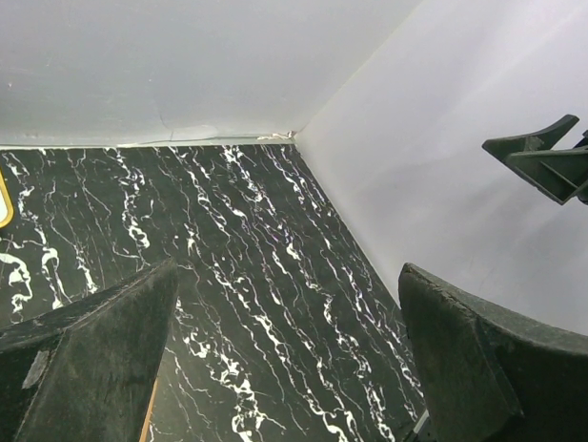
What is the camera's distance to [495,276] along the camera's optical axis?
827mm

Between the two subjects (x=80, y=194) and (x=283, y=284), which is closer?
(x=80, y=194)

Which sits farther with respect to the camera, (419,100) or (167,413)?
(419,100)

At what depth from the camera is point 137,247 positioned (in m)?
0.57

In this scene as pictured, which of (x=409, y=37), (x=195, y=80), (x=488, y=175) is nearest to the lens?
(x=195, y=80)

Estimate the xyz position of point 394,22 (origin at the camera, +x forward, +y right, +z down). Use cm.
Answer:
(86.2, 23.2, -45.9)

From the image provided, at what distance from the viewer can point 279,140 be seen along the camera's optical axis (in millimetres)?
1004

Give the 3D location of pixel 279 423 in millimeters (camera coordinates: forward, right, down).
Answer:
(557, -22, 304)

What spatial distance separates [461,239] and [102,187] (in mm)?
749

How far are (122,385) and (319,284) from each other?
2.295 feet

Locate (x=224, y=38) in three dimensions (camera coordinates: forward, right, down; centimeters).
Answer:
(63.2, -11.8, -30.9)

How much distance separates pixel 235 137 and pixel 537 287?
0.74m

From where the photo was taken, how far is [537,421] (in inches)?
2.61

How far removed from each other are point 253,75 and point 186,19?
0.22 metres

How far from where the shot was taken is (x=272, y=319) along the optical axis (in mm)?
657

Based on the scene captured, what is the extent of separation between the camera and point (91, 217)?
553mm

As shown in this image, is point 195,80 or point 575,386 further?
point 195,80

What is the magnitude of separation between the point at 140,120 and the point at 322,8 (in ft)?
1.31

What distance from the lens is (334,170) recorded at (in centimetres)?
104.0

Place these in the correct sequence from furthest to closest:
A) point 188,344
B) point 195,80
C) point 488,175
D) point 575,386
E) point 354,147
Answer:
point 354,147 > point 488,175 > point 195,80 > point 188,344 > point 575,386

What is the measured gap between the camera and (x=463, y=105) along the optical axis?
819 mm

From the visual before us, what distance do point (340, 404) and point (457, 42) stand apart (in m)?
0.77

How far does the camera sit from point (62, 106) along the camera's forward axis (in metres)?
0.56
